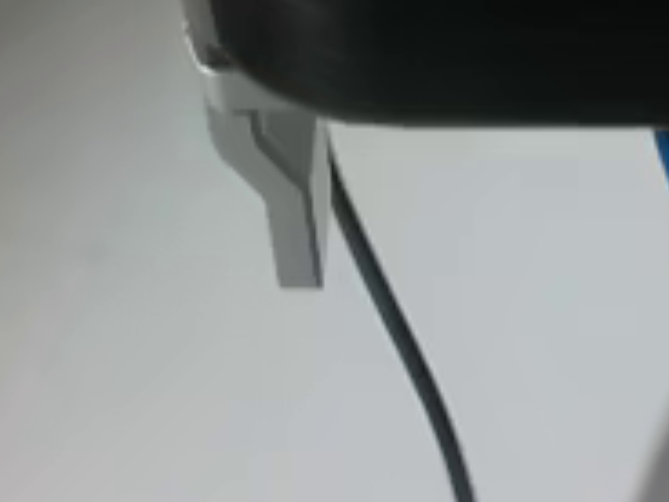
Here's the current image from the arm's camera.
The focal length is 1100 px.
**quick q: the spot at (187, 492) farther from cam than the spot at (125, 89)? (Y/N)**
N

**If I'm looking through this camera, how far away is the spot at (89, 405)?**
119 centimeters

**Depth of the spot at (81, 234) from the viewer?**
139 centimeters

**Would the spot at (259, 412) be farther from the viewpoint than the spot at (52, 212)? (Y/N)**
N

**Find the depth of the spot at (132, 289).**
130 centimeters

